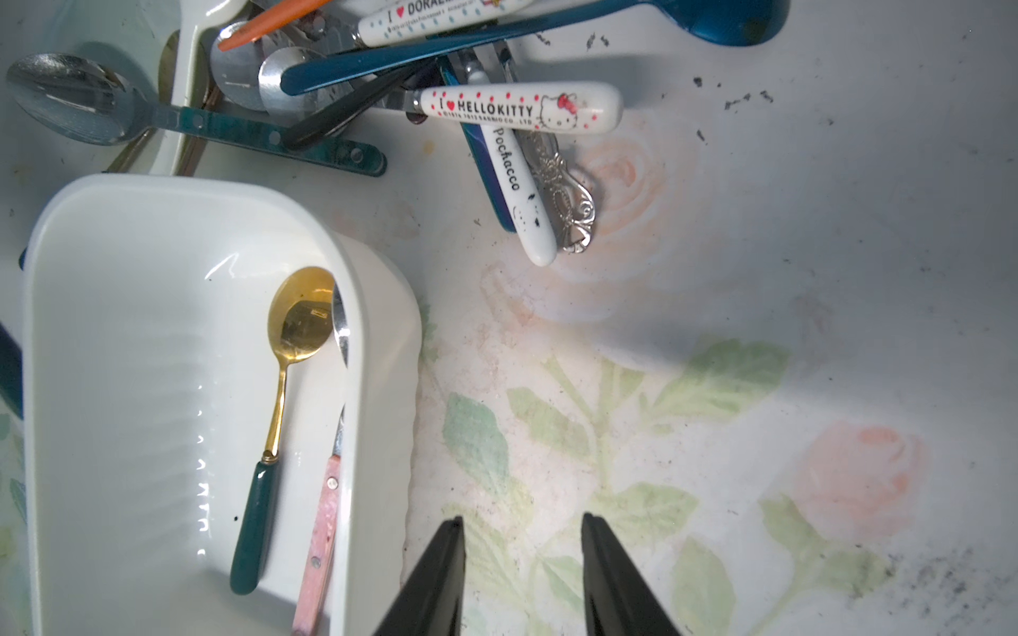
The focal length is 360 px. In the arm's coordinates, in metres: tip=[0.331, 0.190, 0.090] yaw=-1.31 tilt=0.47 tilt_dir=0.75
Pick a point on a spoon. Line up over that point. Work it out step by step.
Spoon: pixel (302, 303)
Going straight down, the gripper lands at: (549, 428)
Offset right in the image ≈ -0.130 m
Offset up in the image ≈ 0.055 m
Image right, in the arm's axes = (cos(yaw), sin(yaw)) = (cos(-1.31), sin(-1.31)) = (0.258, -0.966)
Image up, in the arm's axes = (-sin(yaw), cos(yaw)) = (0.966, 0.258)
Move = offset right * image right + offset up * image up = -0.130 * (0.258, -0.966) + 0.055 * (0.966, 0.258) = (0.020, 0.140) m
New position = tip + move = (0.331, 0.190) + (0.020, 0.140) = (0.351, 0.330) m
Distance to move = sqrt(0.020^2 + 0.140^2) = 0.141 m
Already lined up (within 0.02 m)? 0.141 >= 0.02, so no
